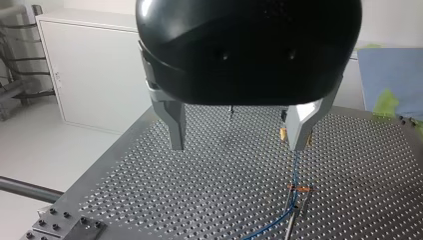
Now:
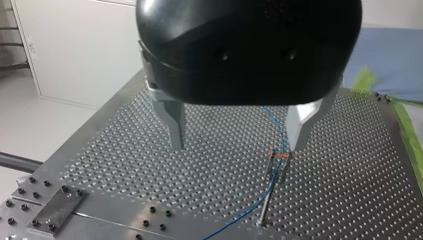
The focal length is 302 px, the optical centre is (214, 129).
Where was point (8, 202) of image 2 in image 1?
[28, 234]
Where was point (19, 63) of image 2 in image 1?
[46, 90]
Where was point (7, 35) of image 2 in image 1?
[35, 65]
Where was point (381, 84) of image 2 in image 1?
[404, 106]
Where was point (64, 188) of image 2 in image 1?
[83, 220]
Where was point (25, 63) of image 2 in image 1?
[51, 90]
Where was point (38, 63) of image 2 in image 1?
[63, 90]
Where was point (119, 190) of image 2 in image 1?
[136, 222]
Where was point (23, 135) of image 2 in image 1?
[47, 160]
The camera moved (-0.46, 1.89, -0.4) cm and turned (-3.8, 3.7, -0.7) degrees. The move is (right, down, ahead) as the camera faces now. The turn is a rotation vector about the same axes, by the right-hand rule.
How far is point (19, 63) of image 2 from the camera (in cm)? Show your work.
Same point in image 1: (46, 90)
Lens distortion: small
With the camera's turn undone = (46, 90) rotated by (3.8, -3.7, 0.7) degrees = (18, 65)
Parallax in y = 65 − 63 = 2 px, too small to triangulate
Depth ≈ 217.0 cm
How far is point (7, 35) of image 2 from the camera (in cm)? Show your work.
Same point in image 1: (35, 65)
Lens distortion: small
With the camera's turn undone = (35, 65) rotated by (3.8, -3.7, 0.7) degrees = (5, 38)
Parallax in y = 38 − 35 = 3 px, too small to triangulate
Depth ≈ 205.0 cm
